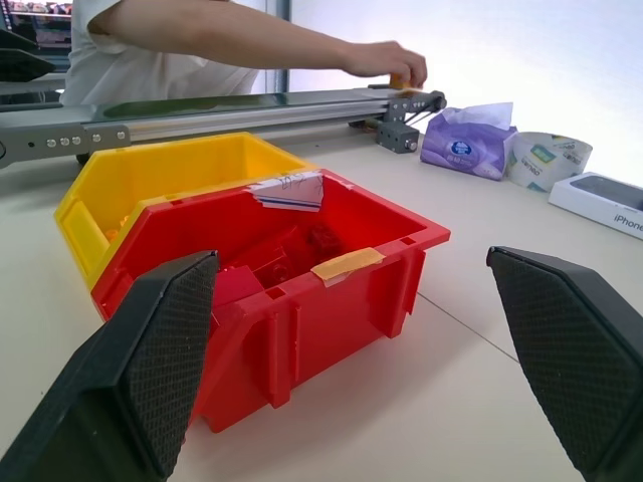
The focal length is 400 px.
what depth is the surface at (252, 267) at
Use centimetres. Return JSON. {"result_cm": 23.0}
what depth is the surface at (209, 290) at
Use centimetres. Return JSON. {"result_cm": 9.3}
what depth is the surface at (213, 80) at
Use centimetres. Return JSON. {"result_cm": 81.1}
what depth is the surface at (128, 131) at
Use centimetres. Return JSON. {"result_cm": 43.7}
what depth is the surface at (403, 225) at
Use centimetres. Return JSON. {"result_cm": 25.8}
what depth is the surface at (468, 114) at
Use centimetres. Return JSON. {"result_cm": 58.8}
